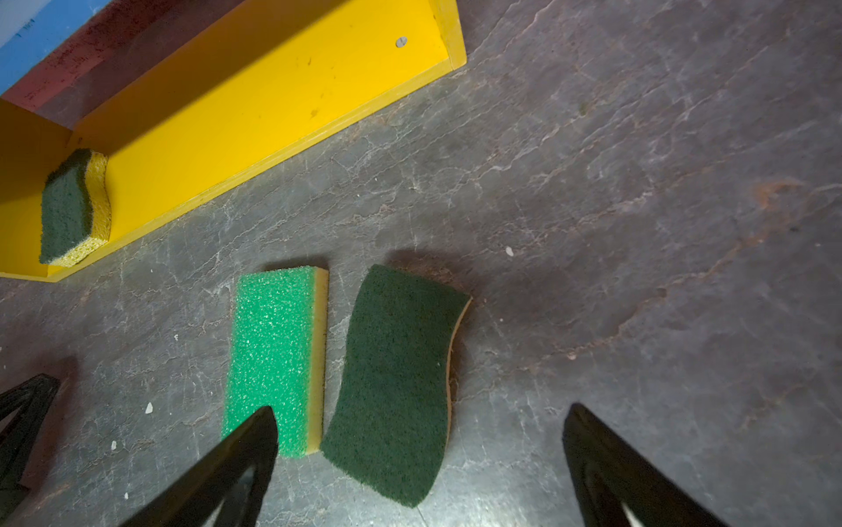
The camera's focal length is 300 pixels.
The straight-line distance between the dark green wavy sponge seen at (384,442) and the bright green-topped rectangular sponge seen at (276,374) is 88 mm.
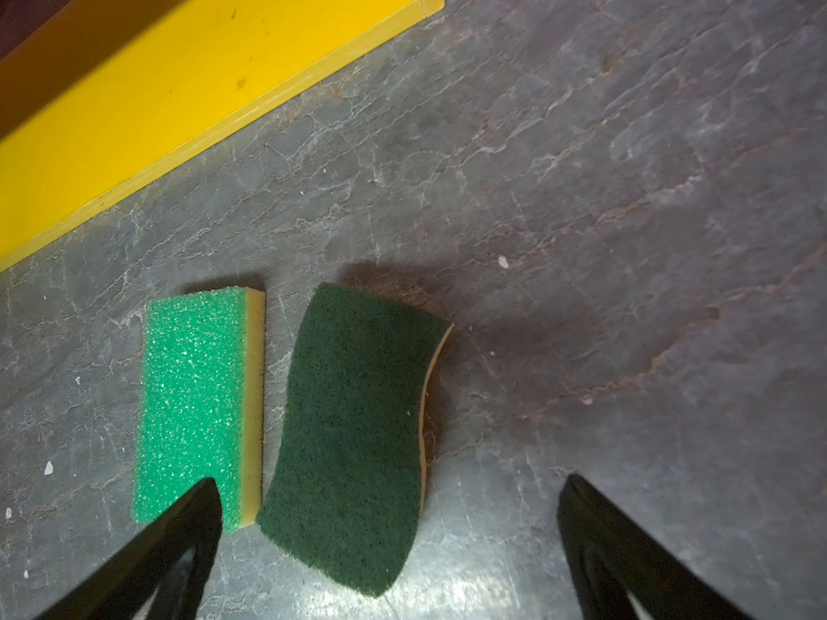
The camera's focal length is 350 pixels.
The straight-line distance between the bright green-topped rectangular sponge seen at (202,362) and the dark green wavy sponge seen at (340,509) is 102 mm.
